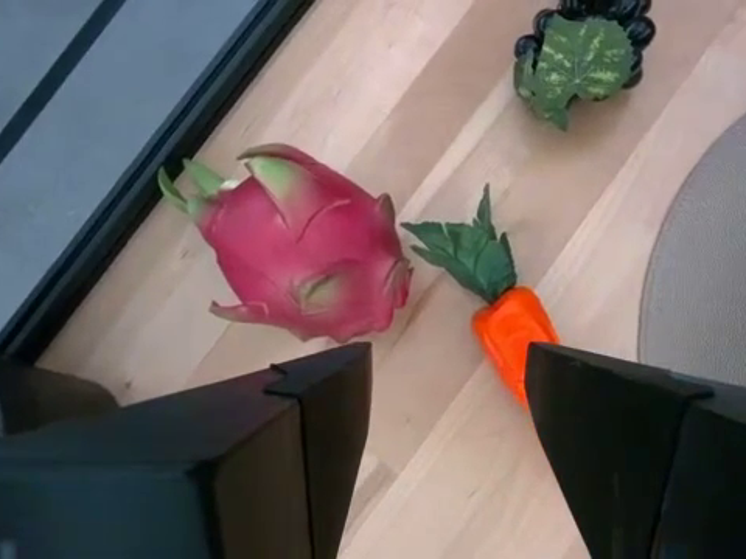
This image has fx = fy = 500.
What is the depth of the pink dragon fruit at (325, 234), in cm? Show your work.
Real span ≈ 9.3 cm
Edges: (218, 263), (394, 216)
Span in pixels = √((394 - 218)² + (263 - 216)²) = 182 px
Distance from the camera = focal length · real span / span in pixels = 500 · 9.3 / 182 = 25.5 cm
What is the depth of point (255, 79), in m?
0.37
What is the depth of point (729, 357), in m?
0.28
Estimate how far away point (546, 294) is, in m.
0.30
